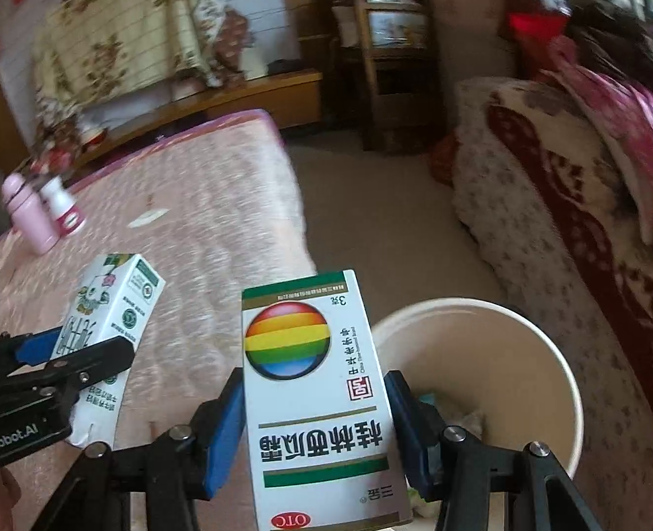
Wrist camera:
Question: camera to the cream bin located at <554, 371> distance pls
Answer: 24.3 cm

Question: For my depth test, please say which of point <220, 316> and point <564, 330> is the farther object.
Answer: Point <564, 330>

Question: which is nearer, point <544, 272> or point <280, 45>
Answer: Point <544, 272>

